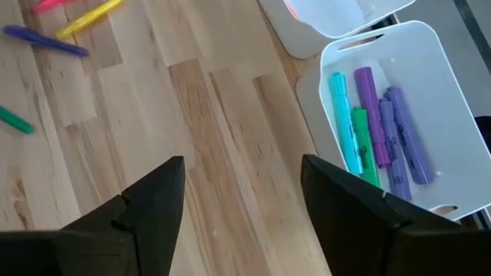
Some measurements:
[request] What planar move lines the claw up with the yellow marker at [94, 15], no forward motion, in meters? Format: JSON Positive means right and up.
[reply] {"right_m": -0.149, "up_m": 0.046}
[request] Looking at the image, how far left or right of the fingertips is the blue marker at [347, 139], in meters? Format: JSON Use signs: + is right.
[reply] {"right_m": 0.136}
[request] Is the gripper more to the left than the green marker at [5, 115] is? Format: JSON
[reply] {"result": false}
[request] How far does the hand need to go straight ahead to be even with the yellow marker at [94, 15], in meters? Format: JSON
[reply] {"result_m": 0.253}
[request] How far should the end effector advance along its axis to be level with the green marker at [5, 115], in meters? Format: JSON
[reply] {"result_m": 0.184}
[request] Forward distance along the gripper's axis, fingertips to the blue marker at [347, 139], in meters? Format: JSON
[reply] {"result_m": 0.209}
